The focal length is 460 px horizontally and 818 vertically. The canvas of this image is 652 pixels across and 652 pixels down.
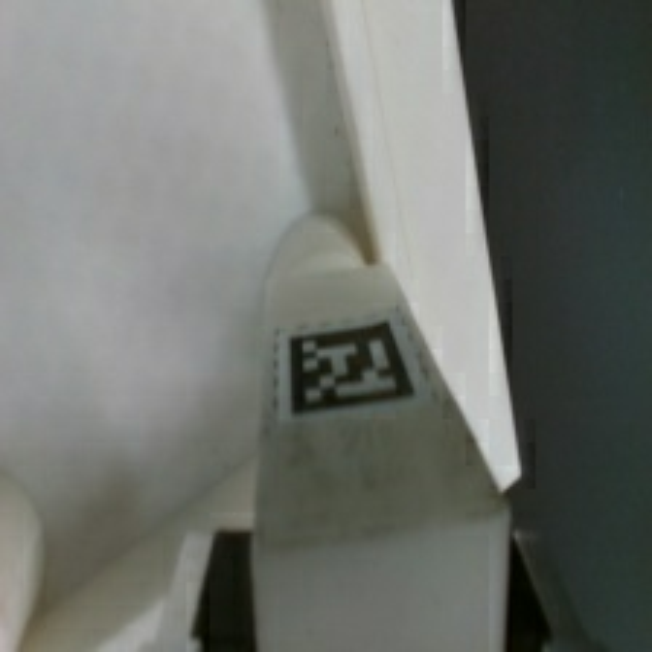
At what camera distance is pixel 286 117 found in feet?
0.456

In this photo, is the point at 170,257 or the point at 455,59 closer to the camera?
the point at 455,59

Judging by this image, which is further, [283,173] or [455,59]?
[283,173]

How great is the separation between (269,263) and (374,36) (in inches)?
2.11

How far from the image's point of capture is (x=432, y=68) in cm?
11.5

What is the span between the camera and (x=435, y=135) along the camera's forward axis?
118 mm

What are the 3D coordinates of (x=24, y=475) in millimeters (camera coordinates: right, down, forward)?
(-98, 28, 148)

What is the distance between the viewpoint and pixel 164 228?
140 millimetres

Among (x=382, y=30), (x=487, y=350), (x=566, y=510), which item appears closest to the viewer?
(x=382, y=30)

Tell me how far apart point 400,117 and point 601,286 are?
9.6 cm

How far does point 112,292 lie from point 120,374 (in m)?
0.015

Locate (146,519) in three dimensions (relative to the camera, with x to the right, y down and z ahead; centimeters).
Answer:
(-6.2, 3.8, 15.6)

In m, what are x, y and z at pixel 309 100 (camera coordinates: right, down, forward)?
(-0.006, -0.037, 0.139)

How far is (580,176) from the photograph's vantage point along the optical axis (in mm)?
157

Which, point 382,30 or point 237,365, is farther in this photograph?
point 237,365

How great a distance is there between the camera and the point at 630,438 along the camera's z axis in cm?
18.0

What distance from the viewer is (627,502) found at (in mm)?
186

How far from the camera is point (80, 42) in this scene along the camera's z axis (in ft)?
0.419

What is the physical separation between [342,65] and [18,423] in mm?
118

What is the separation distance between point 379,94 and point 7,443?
0.130 meters

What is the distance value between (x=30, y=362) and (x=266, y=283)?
73 mm

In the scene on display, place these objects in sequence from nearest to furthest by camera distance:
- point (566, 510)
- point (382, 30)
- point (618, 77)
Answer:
1. point (382, 30)
2. point (618, 77)
3. point (566, 510)

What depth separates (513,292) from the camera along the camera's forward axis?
162mm
